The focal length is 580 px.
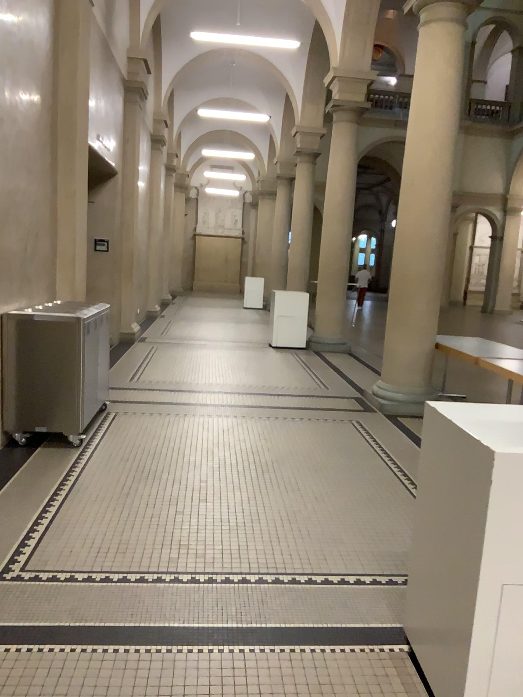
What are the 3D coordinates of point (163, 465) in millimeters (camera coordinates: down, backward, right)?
(845, -4148, -703)

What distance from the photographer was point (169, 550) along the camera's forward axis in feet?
9.75

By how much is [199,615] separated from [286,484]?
157cm

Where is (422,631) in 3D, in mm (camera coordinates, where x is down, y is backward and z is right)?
(1054, -2162, 590)

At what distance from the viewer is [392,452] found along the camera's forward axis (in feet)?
15.5

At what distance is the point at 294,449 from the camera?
4.67m

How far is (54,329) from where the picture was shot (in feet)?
14.0

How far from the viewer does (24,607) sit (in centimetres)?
244

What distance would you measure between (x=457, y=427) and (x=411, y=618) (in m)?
0.87

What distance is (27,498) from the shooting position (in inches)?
137

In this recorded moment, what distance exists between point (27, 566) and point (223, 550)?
94 centimetres

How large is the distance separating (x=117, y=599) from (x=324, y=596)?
0.91m

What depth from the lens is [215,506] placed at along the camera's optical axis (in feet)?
11.6

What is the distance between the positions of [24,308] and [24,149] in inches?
47.8

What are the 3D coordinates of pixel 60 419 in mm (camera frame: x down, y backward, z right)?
(549, -4410, -1528)

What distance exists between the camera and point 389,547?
3.16 metres

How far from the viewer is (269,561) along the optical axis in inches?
115

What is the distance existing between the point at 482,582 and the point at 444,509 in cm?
31
